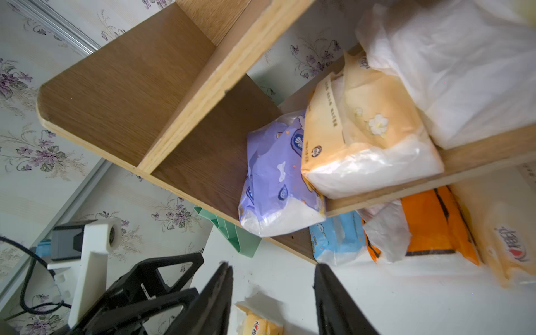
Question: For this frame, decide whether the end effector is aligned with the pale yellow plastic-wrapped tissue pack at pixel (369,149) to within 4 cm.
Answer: No

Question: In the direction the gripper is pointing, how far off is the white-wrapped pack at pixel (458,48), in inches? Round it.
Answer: Roughly 3 in

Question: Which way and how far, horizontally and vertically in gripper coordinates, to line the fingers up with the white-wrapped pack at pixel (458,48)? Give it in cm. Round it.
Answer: Right: 11 cm, up: 10 cm

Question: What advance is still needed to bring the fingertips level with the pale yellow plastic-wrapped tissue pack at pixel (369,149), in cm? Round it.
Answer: Roughly 6 cm

